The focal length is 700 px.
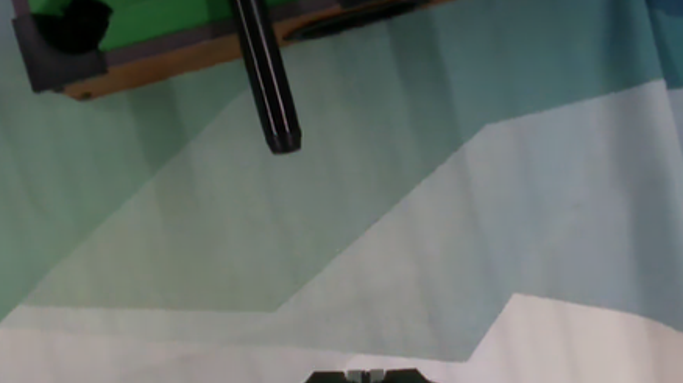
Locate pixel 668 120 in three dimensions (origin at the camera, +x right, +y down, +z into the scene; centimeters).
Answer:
(20.6, -4.5, 43.8)

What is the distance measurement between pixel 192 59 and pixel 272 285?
0.148m

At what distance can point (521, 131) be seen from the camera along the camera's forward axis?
44.3 centimetres

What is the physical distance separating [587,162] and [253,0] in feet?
0.761

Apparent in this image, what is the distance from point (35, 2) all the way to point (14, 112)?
0.099 m

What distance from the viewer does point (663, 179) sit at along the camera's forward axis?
0.440 metres

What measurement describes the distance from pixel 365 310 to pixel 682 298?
203 mm

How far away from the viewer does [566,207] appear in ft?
1.459

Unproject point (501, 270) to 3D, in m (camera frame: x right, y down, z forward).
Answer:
(0.103, 0.051, 0.448)

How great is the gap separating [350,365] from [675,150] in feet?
0.815

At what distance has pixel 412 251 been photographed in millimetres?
448

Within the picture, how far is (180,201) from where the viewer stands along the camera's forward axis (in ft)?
1.474

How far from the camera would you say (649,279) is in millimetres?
445

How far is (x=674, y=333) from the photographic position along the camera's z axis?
44.5cm

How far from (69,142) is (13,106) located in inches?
1.59

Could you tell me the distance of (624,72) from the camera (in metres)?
0.439

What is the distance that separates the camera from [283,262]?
1.476 feet

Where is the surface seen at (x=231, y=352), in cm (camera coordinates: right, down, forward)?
(-7.0, 10.3, 45.3)
